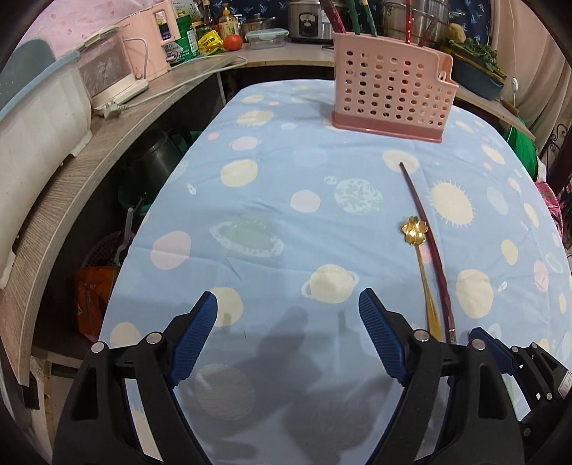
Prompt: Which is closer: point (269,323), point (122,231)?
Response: Point (269,323)

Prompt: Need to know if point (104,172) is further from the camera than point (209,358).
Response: Yep

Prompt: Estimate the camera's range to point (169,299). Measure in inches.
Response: Approx. 6.7 in

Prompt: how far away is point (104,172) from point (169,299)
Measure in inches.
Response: Approx. 7.7 in

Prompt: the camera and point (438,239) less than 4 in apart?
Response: Nope

